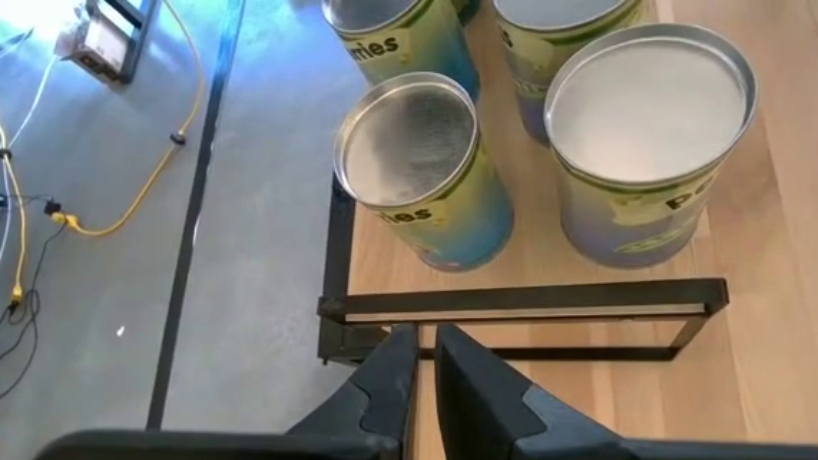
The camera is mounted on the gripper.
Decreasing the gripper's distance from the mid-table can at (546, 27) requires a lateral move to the right.
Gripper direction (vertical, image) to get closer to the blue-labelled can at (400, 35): up.
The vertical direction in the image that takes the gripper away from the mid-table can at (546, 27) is down.
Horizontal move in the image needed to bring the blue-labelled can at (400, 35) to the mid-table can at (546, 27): right.
